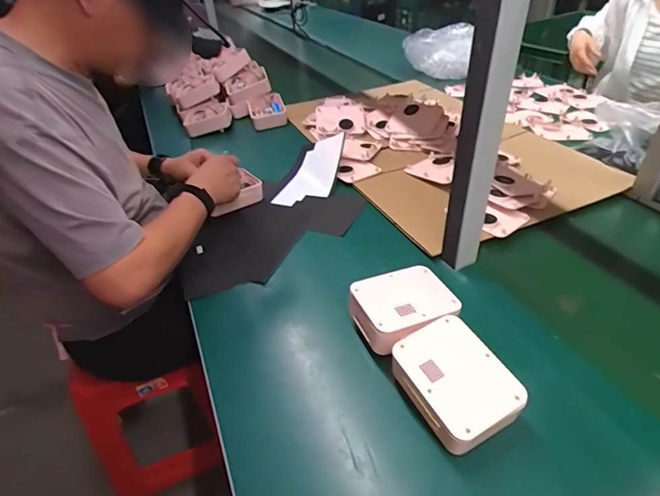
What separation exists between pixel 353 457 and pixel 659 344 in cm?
42.7

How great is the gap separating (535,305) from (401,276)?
0.21 meters

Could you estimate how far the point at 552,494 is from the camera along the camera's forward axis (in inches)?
16.45

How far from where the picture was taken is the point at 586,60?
124.7cm

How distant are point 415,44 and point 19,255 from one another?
1281 mm

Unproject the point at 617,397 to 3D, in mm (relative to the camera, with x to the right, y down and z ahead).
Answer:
(335, 174, 490)

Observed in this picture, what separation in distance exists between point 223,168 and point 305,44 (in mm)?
1807

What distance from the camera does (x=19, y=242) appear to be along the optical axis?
0.59 m

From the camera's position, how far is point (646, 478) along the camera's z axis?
0.42m

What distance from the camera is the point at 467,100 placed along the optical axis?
0.52 m

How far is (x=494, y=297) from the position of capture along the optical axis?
0.62 m

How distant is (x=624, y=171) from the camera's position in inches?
33.93

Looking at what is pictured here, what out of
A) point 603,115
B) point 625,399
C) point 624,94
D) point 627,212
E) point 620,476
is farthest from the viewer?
point 624,94

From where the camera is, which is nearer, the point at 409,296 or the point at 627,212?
the point at 409,296

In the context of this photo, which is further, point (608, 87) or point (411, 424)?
point (608, 87)

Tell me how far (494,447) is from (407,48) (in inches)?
51.41

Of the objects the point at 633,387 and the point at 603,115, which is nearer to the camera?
the point at 633,387

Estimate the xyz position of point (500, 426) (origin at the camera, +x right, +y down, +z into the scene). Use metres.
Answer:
(0.181, 0.189, 0.446)

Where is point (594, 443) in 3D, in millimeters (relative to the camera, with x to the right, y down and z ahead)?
(285, 210, 452)

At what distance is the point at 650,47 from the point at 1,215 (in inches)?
60.95

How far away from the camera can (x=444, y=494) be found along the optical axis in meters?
0.43

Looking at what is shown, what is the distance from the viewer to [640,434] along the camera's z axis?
45.4 centimetres

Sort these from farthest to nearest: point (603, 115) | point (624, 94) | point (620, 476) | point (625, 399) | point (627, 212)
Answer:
point (624, 94)
point (603, 115)
point (627, 212)
point (625, 399)
point (620, 476)
